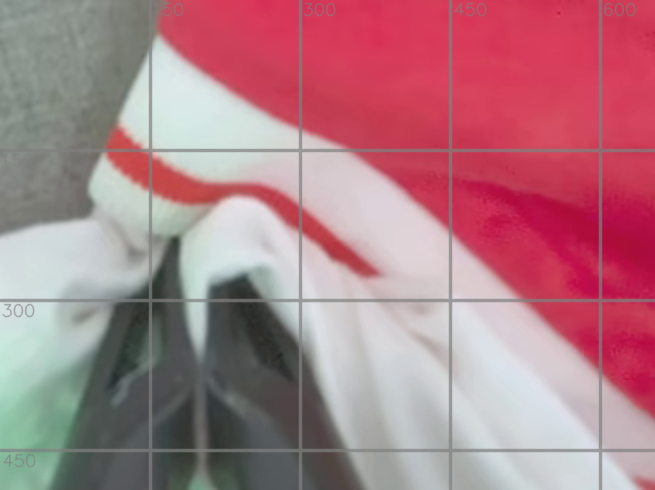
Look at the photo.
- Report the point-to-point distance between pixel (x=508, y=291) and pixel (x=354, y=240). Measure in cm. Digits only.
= 2.1
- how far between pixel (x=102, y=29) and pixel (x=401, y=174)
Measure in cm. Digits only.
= 4.3
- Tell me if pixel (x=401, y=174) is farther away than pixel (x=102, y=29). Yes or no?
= yes
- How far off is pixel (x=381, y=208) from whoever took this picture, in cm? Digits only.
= 10.7
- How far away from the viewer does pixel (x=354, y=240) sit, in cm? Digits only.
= 10.5
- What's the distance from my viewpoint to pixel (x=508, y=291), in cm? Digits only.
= 11.1
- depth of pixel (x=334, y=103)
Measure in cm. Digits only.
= 10.0
